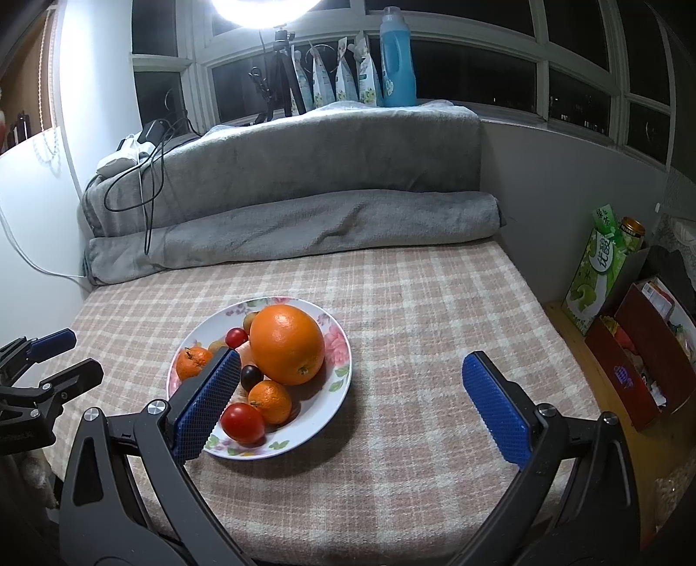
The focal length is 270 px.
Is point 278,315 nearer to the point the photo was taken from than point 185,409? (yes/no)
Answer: no
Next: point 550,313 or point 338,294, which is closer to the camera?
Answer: point 338,294
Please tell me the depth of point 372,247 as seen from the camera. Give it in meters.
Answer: approx. 0.403 metres
